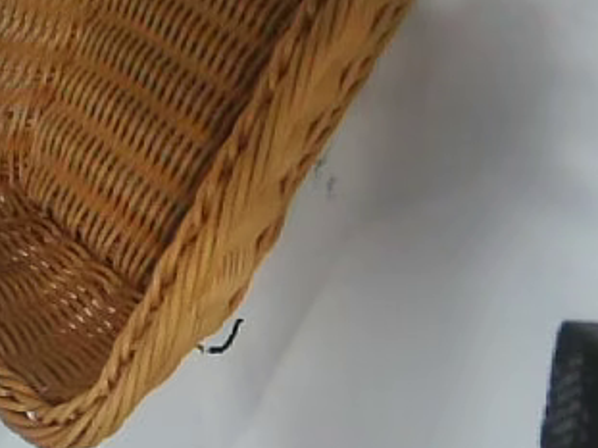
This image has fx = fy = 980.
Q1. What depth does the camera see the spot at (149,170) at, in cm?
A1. 39.6 centimetres

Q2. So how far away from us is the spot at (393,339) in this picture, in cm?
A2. 35.0 centimetres

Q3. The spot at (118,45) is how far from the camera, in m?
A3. 0.402 metres

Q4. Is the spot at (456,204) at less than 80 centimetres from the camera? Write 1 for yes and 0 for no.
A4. 1

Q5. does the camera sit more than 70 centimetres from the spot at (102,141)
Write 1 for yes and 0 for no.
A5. 0

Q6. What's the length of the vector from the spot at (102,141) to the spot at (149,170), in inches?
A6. 1.1 inches

